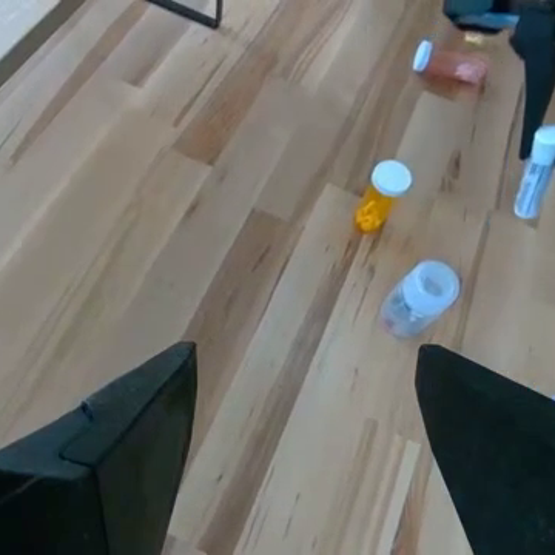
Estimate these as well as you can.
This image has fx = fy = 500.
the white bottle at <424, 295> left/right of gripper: right
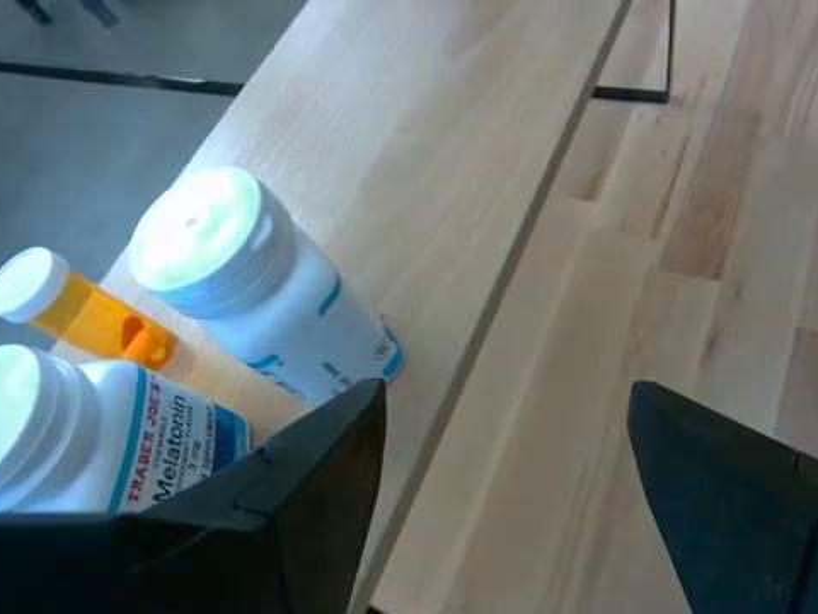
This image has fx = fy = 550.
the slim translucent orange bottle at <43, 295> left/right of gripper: left
